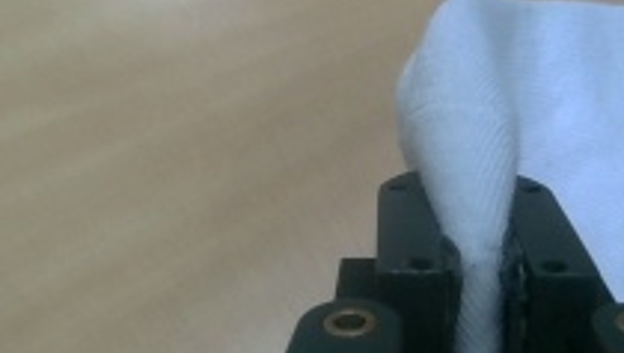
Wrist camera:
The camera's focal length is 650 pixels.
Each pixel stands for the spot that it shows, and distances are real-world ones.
The estimated distance from the point at (215, 209) to the point at (34, 1) is 0.087m.
The camera is separated from the point at (405, 10) by 0.182m.
Comparing the point at (215, 209) with the point at (34, 1), the nearer to the camera is the point at (215, 209).
Depth-wise, of the point at (1, 298) and the point at (123, 63), the nearer is the point at (1, 298).
